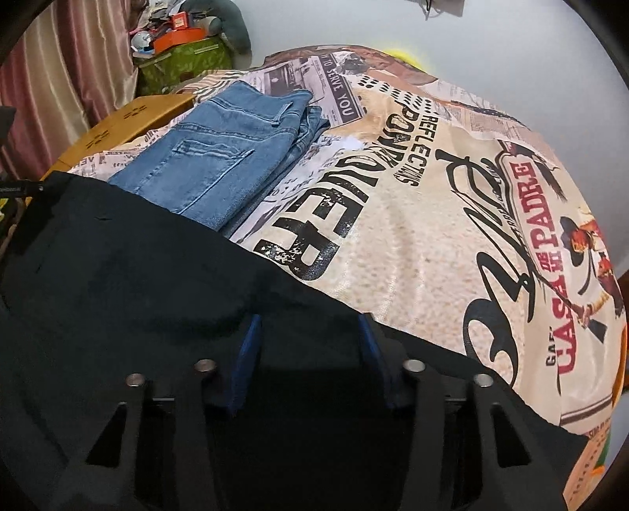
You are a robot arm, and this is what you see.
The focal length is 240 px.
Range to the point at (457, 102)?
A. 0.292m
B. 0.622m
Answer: A.
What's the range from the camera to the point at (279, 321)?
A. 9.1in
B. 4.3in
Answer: B.
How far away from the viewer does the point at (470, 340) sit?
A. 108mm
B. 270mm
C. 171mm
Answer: A.
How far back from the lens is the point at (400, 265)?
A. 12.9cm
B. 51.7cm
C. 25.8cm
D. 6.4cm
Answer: A.
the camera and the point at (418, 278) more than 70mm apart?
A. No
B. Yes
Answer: B.
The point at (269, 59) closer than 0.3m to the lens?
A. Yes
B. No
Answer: B.
